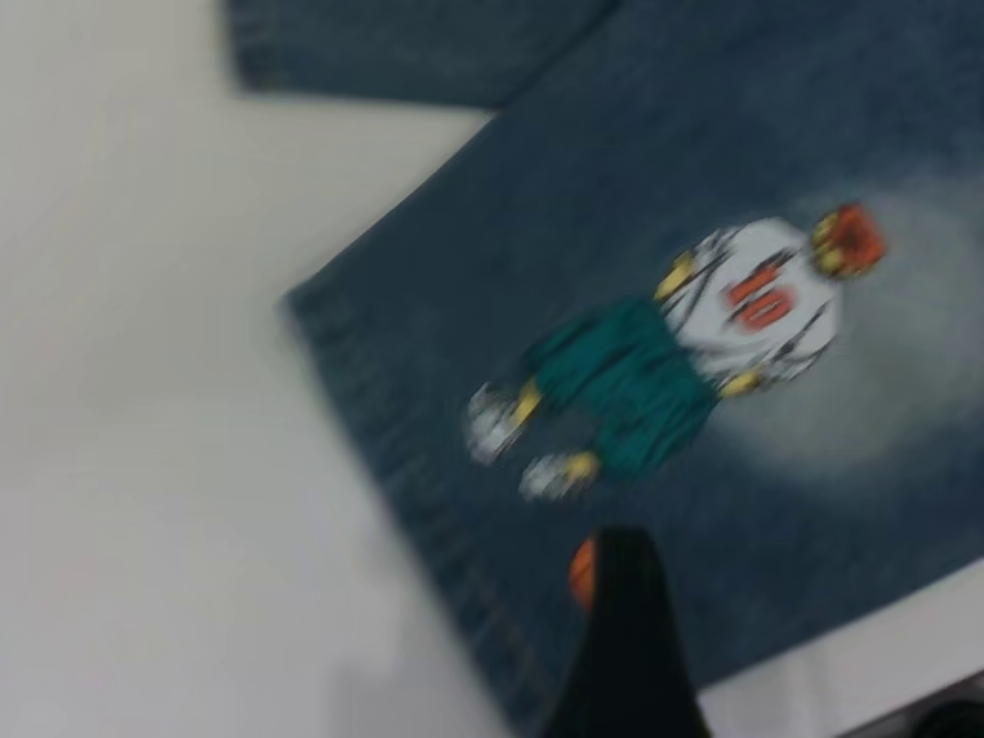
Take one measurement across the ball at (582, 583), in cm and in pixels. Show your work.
True size ≈ 2.1 cm
Opposite edges: (582, 543), (582, 606)
Size in the image = 606 - 543 = 63 px
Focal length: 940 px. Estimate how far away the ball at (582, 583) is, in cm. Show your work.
Distance = focal length * true size / size in the image = 940 * 2.1 / 63 = 31.3 cm
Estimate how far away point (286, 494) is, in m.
0.35
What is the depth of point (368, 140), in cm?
37.7
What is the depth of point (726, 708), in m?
0.33
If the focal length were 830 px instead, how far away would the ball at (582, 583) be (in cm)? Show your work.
Distance = focal length * true size / size in the image = 830 * 2.1 / 63 = 27.7 cm
